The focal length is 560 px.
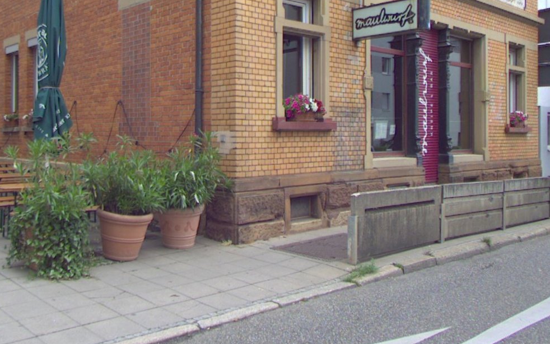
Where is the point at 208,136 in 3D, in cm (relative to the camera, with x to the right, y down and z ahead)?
(-92, -47, 762)

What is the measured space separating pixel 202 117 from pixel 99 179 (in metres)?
2.01

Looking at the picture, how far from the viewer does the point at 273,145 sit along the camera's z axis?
27.0ft

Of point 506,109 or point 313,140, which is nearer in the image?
point 313,140

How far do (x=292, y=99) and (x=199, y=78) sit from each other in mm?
1463

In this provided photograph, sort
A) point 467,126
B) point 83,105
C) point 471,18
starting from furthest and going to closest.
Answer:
point 467,126
point 471,18
point 83,105

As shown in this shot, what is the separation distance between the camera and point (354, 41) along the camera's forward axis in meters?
9.59

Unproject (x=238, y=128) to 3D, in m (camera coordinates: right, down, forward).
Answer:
(-0.52, -0.57, 7.65)

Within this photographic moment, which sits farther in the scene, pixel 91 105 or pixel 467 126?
pixel 467 126

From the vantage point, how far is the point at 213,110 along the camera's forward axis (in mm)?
7963

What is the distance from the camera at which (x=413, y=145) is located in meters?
11.4

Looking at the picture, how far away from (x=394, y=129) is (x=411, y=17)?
285cm

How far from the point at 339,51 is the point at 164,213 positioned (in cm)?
403

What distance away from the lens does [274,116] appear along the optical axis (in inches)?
322

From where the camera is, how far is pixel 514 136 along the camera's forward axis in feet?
48.0

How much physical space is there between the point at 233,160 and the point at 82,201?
2.42 m

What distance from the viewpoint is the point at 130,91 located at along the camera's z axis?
30.8 feet

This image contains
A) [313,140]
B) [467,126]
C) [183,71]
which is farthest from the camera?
[467,126]

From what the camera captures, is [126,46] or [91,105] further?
[91,105]

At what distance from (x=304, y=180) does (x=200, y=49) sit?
8.16 ft

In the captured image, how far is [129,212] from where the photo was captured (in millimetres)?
6457

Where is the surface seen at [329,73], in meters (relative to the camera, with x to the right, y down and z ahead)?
(0.86, -1.52, 9.08)

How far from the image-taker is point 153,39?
885 centimetres
